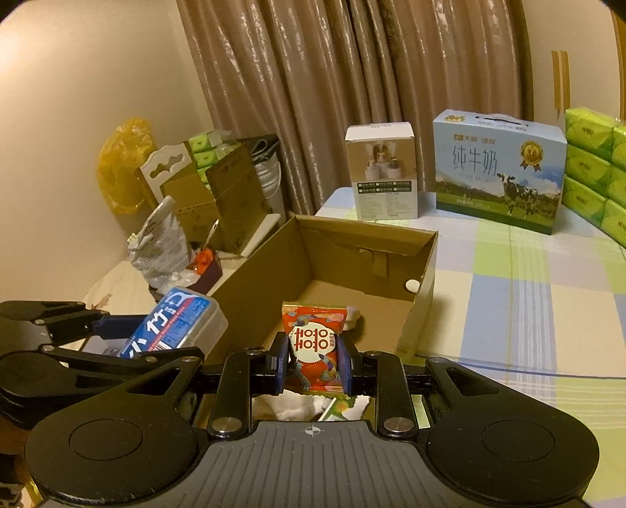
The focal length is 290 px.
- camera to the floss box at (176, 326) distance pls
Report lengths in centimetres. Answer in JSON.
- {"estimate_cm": 19.2}
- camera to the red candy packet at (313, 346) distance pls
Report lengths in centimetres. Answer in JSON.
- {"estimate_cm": 13.3}
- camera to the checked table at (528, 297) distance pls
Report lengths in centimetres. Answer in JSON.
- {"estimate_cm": 36.7}
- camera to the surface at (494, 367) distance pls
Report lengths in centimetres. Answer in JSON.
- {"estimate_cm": 30.8}
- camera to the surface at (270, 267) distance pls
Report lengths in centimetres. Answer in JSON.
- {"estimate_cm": 41.0}
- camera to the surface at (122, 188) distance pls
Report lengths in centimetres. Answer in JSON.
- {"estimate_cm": 117.6}
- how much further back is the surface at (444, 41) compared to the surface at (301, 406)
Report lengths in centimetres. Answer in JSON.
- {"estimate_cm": 60.3}
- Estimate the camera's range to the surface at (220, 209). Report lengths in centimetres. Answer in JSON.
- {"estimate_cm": 110.8}
